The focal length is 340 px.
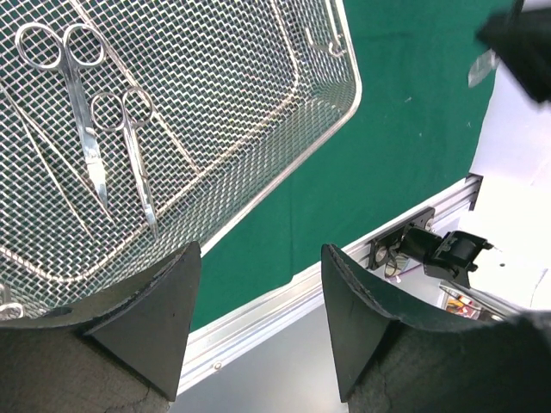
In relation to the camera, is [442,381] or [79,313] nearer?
[442,381]

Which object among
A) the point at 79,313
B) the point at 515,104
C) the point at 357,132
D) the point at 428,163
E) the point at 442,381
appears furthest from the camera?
the point at 515,104

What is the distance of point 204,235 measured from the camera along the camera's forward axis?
0.974ft

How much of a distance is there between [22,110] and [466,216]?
905mm

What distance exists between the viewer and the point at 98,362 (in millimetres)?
63

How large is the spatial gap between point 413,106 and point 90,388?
556mm

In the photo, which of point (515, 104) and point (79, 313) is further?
point (515, 104)

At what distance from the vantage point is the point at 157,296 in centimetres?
9.4

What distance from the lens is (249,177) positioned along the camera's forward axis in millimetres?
327

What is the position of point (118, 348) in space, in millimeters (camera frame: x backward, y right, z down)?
(-71, -33, 29)

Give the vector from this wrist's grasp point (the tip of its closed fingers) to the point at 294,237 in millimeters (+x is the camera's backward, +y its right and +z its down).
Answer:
(-308, 34, 19)

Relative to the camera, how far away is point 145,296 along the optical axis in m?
0.086

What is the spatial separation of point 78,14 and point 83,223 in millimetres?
154

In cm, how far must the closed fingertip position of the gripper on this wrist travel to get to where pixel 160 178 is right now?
18.9

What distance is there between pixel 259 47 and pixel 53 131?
19.1 centimetres

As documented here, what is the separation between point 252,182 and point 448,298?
909mm

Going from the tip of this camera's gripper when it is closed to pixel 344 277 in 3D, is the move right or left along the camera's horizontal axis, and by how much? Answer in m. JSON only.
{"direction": "right", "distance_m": 0.026}

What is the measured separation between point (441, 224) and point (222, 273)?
576mm

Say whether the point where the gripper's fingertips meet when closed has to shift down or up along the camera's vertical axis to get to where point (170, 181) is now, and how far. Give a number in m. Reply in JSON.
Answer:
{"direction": "up", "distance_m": 0.043}

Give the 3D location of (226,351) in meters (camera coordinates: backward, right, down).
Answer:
(-0.461, -0.064, 0.193)

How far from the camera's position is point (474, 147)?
0.727 m

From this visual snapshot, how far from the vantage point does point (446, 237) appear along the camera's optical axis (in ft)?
1.960

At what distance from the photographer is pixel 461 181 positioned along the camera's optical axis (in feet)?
2.462

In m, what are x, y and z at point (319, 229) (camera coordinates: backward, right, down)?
(-0.484, 0.066, 0.027)

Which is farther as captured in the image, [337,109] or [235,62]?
[337,109]

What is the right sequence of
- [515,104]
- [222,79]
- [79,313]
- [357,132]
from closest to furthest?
1. [79,313]
2. [222,79]
3. [357,132]
4. [515,104]

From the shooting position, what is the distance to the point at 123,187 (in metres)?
0.287
